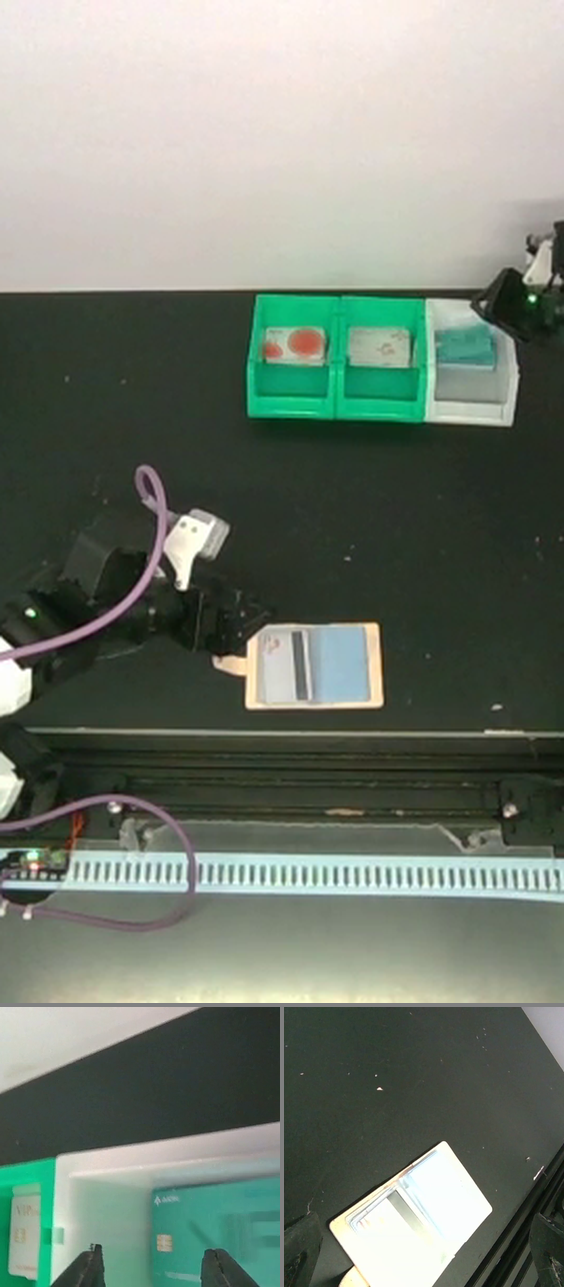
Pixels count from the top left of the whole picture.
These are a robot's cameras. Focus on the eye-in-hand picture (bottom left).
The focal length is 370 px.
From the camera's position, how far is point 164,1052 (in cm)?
23.6

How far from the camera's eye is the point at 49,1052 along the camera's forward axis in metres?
0.286

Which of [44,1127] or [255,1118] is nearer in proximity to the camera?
[255,1118]

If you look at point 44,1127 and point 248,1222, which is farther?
point 44,1127

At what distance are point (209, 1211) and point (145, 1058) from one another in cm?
11.6

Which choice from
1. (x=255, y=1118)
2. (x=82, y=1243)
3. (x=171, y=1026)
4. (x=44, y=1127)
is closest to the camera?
(x=82, y=1243)

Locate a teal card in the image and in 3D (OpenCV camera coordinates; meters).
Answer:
(258, 1247), at (0.053, 0.044, 0.163)

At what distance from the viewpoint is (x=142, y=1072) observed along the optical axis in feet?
0.798

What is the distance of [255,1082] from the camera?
193 mm

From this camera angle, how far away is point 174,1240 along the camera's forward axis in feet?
0.613

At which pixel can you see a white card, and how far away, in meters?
(25, 1228), 0.253 meters

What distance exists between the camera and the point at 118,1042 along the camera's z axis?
0.263 metres

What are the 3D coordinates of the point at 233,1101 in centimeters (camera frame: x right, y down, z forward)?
(5.1, -2.5, 19.9)

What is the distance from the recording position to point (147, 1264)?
19.4cm

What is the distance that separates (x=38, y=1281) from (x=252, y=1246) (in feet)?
0.314

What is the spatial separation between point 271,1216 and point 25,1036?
0.210 m

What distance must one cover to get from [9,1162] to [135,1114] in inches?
5.45

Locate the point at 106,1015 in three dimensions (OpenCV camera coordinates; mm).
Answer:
(-22, -88, 243)

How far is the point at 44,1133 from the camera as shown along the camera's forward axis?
0.294 metres

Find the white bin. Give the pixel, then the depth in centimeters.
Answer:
(201, 1149), 12.6 centimeters
